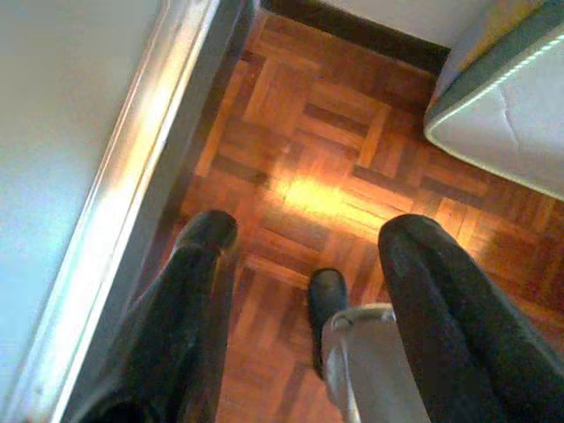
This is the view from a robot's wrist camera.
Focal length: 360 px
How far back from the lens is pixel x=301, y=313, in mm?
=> About 652 millimetres from the camera.
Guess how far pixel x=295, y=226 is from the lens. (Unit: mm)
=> Maybe 651 millimetres.
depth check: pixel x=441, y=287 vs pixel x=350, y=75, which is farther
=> It would be pixel x=350, y=75.
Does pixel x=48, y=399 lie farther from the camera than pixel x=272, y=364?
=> nope
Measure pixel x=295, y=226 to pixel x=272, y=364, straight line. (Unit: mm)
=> approx 251 millimetres
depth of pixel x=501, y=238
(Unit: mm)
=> That's 653 millimetres.
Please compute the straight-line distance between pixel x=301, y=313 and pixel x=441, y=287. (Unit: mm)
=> Roughly 607 millimetres.
